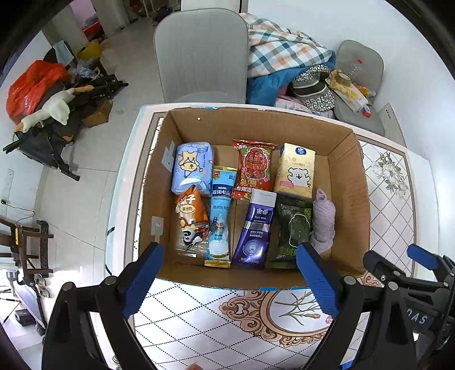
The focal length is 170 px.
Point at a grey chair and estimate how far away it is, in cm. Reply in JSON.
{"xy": [202, 54], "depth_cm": 53.8}
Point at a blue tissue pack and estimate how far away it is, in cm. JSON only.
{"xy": [192, 168], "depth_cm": 29.7}
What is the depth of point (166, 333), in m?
0.26
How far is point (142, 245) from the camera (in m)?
0.21
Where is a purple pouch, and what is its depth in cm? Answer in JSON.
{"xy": [254, 230], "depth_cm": 28.8}
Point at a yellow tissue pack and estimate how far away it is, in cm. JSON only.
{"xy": [297, 171], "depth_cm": 28.2}
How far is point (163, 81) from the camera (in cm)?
62.6
